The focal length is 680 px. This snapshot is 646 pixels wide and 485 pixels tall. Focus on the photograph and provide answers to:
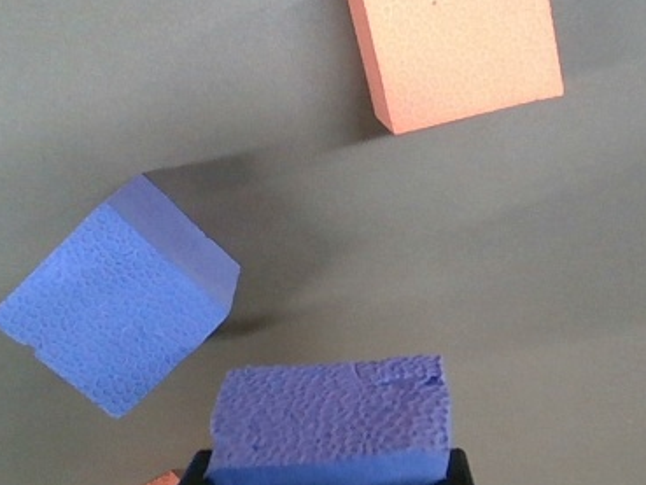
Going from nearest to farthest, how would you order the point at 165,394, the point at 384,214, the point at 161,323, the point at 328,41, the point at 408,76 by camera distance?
1. the point at 408,76
2. the point at 161,323
3. the point at 328,41
4. the point at 384,214
5. the point at 165,394

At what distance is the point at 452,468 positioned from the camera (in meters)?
0.144

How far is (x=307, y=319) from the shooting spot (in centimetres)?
30.9

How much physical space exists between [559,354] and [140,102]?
220 mm

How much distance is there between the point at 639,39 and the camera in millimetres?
273

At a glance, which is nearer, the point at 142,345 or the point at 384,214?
the point at 142,345

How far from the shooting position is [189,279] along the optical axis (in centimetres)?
24.3

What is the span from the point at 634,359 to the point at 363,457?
234mm

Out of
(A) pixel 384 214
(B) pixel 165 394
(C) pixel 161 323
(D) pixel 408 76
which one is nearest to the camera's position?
(D) pixel 408 76

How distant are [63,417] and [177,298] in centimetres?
11.8

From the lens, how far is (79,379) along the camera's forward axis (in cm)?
25.2

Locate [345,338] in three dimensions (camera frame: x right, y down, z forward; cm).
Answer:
(1.1, 4.4, 31.2)

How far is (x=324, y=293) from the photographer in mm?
305

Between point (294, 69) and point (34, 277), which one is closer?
point (34, 277)

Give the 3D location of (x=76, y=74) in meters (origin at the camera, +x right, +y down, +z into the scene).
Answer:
(-0.098, -0.067, 0.275)

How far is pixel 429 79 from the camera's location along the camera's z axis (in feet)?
0.728

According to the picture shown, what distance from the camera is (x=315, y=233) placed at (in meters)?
0.297

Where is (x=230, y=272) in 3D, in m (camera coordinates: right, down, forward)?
(-0.038, 0.012, 0.284)

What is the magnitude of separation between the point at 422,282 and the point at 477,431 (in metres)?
0.084

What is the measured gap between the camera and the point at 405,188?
0.291 meters

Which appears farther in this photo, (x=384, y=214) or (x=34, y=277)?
(x=384, y=214)

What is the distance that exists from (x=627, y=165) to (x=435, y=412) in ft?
0.637

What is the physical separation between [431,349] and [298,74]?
13.8 cm
